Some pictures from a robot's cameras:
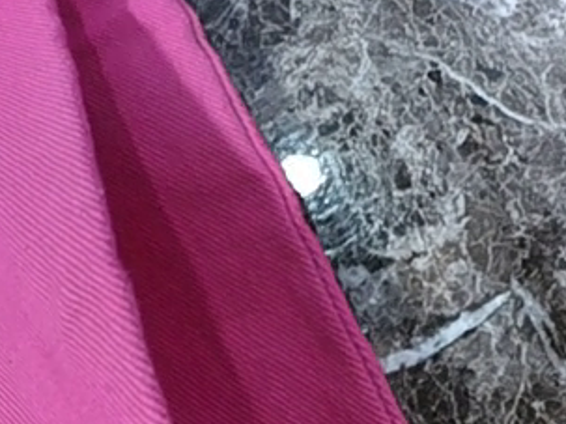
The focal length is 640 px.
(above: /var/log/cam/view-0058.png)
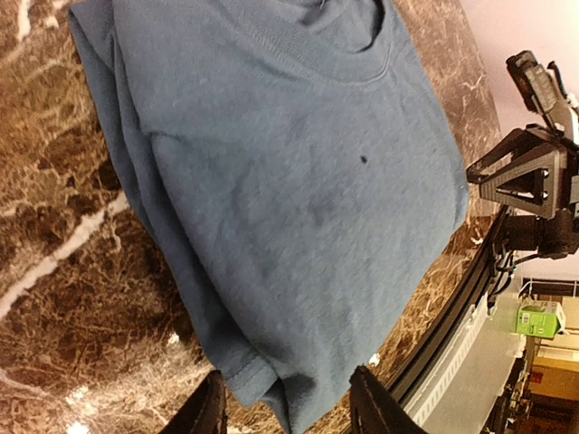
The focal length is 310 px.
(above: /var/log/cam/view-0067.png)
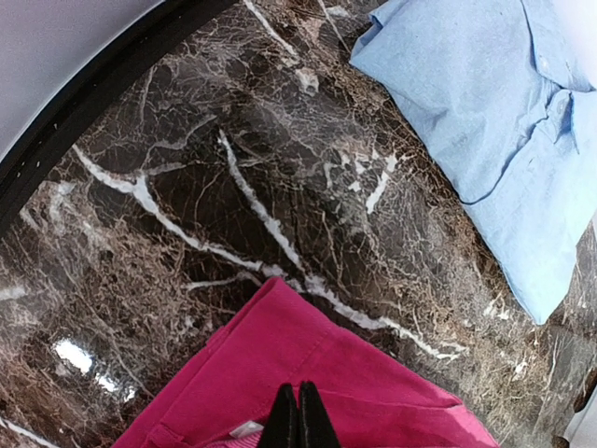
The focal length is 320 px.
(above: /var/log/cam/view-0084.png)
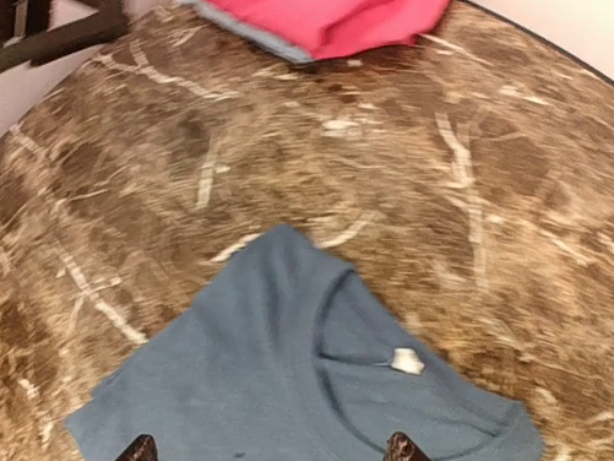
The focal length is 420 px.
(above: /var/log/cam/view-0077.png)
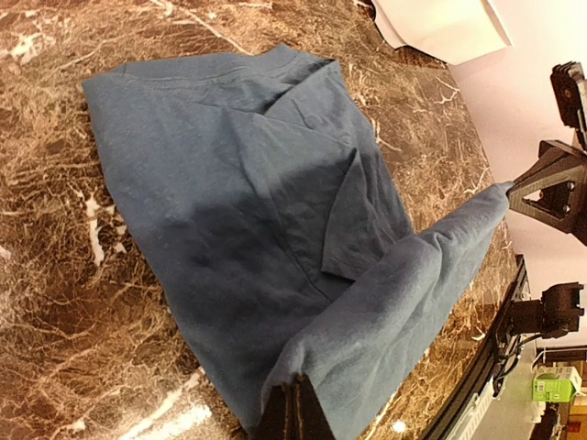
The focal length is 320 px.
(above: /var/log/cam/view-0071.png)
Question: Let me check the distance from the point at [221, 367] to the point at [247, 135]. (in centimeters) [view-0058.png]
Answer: About 5.7 cm

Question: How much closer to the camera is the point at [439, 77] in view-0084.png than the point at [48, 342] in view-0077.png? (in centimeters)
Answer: 18.5 cm

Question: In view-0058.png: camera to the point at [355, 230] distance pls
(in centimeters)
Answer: About 15.4 cm

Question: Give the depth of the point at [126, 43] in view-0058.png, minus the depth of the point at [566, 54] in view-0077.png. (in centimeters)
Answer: -20.0 cm

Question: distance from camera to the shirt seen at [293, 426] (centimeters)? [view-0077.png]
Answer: About 24.0 cm

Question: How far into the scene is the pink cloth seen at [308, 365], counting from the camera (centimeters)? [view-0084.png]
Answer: About 14.7 cm

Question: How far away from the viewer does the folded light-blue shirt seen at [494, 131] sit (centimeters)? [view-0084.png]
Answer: About 15.6 cm

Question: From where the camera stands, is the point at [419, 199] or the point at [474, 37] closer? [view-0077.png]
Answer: The point at [419, 199]

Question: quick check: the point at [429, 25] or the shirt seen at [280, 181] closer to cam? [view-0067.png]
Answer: The shirt seen at [280, 181]

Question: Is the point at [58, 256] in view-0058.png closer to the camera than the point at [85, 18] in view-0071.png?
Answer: Yes

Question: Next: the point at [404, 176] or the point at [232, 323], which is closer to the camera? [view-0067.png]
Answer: The point at [232, 323]

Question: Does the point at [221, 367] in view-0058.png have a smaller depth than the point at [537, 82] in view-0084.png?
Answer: Yes

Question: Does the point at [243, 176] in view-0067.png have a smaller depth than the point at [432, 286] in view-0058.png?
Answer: Yes

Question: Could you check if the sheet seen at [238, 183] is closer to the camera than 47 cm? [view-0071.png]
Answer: Yes

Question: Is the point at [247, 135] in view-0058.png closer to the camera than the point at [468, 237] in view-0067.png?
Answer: Yes

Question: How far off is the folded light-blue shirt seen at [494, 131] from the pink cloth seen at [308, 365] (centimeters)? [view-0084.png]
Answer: About 16.7 cm

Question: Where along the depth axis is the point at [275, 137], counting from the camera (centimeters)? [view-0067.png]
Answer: About 13.2 cm

